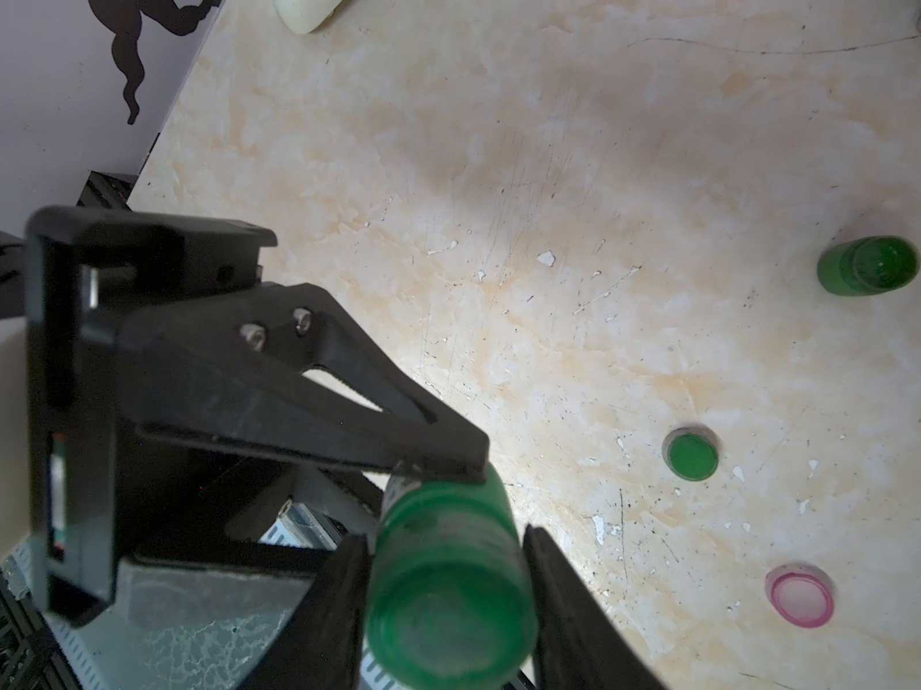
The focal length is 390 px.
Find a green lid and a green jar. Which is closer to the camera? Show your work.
Green lid: pixel (692, 453), depth ≈ 27.4 cm
Green jar: pixel (450, 624), depth ≈ 7.1 cm
Comparison: 7.1 < 27.4
Closer: green jar
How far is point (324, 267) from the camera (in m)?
0.386
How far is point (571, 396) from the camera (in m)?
0.311
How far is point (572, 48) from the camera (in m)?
0.307
